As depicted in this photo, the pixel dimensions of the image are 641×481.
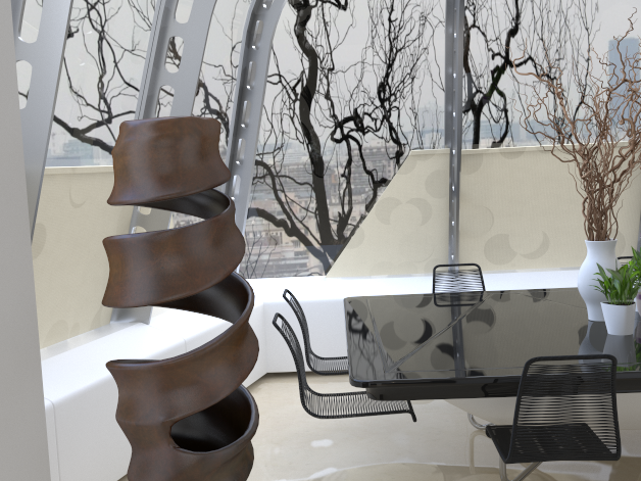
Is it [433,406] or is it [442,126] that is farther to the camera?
[442,126]

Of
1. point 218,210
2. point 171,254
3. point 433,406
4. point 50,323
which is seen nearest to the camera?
point 171,254

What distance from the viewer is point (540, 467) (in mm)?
4870

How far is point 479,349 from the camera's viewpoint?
4311mm

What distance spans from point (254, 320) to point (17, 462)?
4686 mm

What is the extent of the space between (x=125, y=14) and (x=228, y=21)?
1529 mm

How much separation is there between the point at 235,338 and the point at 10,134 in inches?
36.1

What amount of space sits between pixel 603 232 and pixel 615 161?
2534mm

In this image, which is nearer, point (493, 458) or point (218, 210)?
point (218, 210)

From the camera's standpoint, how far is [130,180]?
2709 mm

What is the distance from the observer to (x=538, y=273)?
7.35 metres

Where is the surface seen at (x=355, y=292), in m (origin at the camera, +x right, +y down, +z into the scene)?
(0.28, 0.41, 7.17)

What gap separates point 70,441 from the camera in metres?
4.29

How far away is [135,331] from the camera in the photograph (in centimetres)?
550

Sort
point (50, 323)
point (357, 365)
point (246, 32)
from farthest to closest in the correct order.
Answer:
point (246, 32) > point (50, 323) > point (357, 365)

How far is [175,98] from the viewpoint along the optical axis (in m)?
5.51

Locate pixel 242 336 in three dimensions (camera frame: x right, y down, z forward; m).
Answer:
(-0.24, 0.30, 2.80)

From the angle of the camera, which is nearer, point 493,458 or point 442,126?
point 493,458

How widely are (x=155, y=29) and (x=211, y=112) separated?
125 centimetres

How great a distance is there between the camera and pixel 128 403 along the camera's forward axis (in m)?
2.75

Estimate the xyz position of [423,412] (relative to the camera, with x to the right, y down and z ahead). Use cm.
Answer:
(68, 115, 604)

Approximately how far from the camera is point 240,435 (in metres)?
3.02

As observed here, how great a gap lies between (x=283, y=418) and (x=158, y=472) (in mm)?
3341
